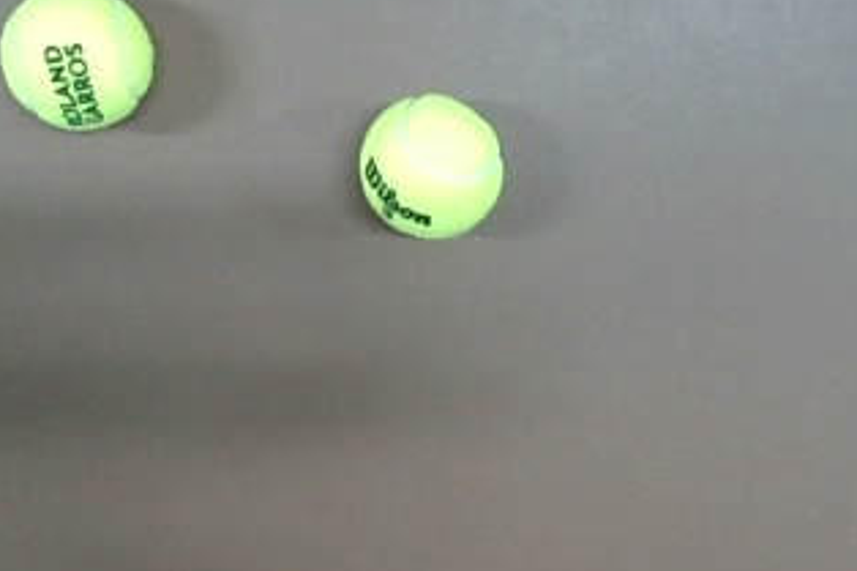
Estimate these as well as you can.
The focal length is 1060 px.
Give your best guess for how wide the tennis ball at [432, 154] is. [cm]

About 6.6 cm

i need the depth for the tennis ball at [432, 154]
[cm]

About 47.4 cm

